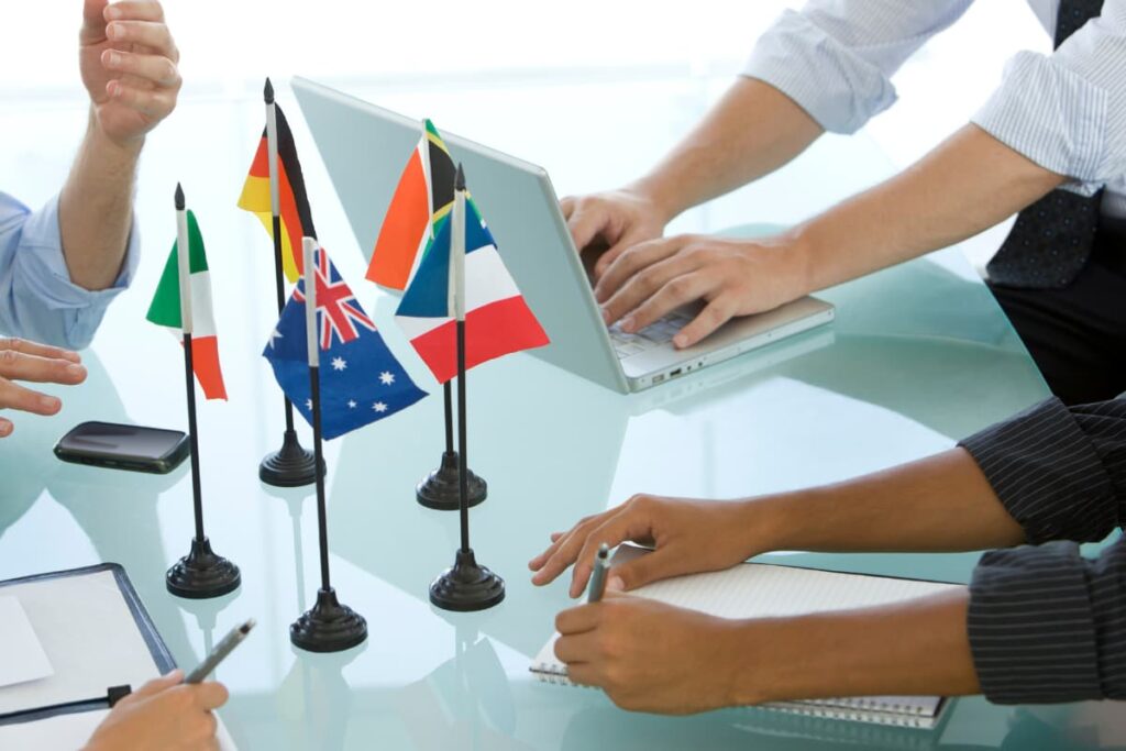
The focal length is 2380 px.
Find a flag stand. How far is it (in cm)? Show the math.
Location: (464, 570)
Edges: (457, 168), (467, 610)
Span in the image = √((467 − 457)² + (610 − 168)²) = 442 px
Actual span ≈ 29.0 cm
Distance = focal length × actual span / span in the image = 2380 × 29.0 / 442 = 156.2 cm
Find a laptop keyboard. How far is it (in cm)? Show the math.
Location: (648, 335)
Edges: (614, 346), (692, 319)
Span in the image = √((692 − 614)² + (346 − 319)²) = 83 px
Actual span ≈ 6.7 cm
Distance = focal length × actual span / span in the image = 2380 × 6.7 / 83 = 192.1 cm
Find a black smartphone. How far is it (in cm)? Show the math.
Location: (124, 448)
Edges: (55, 443), (189, 451)
Span in the image = √((189 − 55)² + (451 − 443)²) = 134 px
Actual span ≈ 9.8 cm
Distance = focal length × actual span / span in the image = 2380 × 9.8 / 134 = 174.1 cm
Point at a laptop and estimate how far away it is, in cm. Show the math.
Location: (526, 249)
Edges: (296, 96), (719, 362)
Span in the image = √((719 − 296)² + (362 − 96)²) = 500 px
Actual span ≈ 39.1 cm
Distance = focal length × actual span / span in the image = 2380 × 39.1 / 500 = 186.1 cm
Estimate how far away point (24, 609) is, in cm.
152.5
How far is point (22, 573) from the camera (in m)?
1.60
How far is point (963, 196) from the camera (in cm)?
198.9
